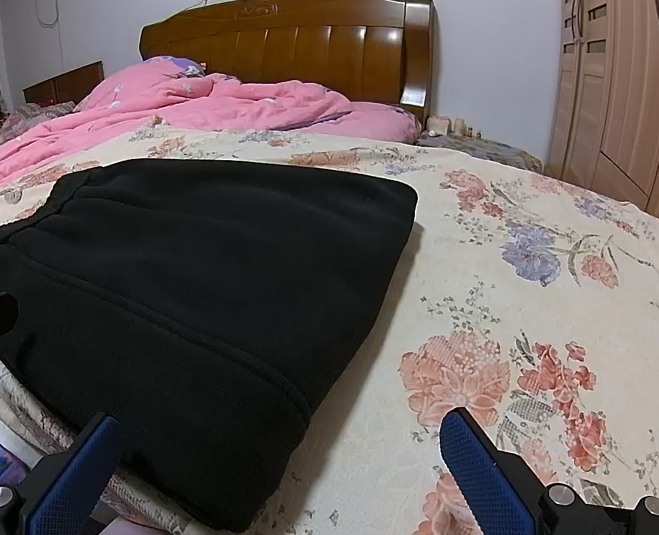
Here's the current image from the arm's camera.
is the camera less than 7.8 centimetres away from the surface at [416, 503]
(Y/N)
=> N
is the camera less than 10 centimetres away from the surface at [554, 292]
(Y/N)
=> N
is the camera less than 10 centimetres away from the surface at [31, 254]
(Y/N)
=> N
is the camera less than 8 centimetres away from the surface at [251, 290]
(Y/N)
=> N
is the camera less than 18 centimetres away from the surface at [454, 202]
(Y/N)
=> N
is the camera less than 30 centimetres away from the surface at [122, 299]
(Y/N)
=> Y
